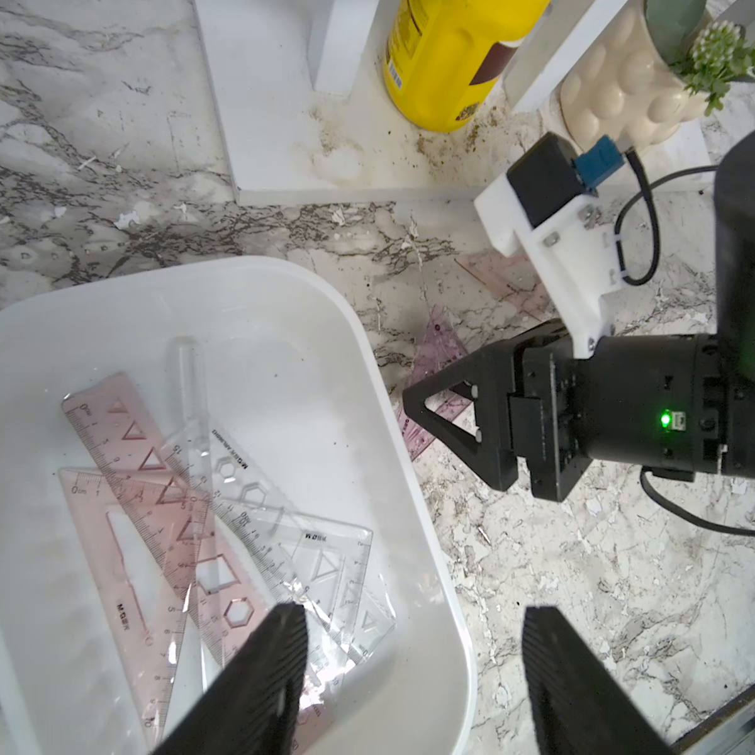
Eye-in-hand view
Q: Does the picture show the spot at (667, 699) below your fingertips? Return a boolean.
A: true
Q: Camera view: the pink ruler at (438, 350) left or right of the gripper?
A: right
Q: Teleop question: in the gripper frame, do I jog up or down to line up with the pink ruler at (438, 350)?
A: down
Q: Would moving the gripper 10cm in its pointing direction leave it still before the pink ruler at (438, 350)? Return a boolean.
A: true
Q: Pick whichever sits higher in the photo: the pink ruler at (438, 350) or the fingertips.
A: the pink ruler at (438, 350)
